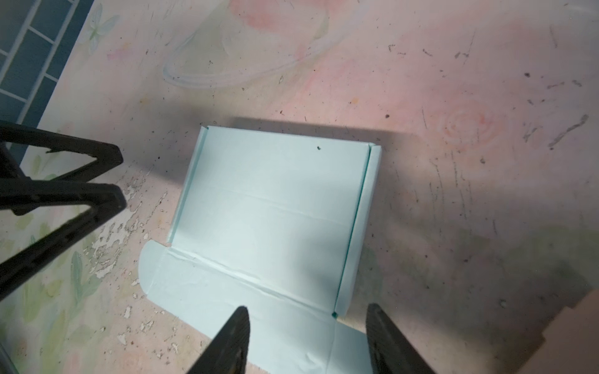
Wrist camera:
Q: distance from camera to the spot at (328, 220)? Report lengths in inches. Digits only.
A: 5.3
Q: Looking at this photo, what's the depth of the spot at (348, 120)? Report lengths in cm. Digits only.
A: 19.0
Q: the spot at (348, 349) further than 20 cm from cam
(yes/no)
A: no
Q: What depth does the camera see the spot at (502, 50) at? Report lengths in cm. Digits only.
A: 16.0
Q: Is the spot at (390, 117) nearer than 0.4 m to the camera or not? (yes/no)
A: yes
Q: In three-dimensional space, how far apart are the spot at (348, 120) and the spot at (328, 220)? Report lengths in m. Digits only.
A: 0.099
